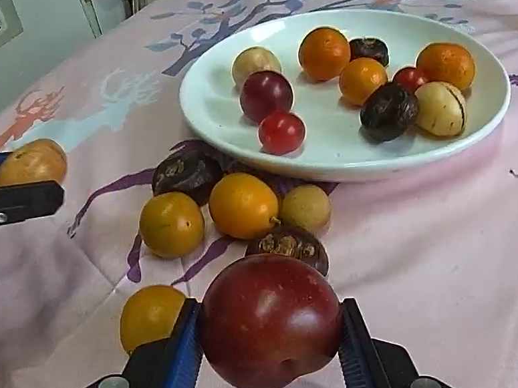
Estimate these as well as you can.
Of the large red fruit @ (271, 328) and the dark wrinkled fruit @ (390, 111), nearest the camera position is the large red fruit.
The large red fruit @ (271, 328) is approximately 4 cm in width.
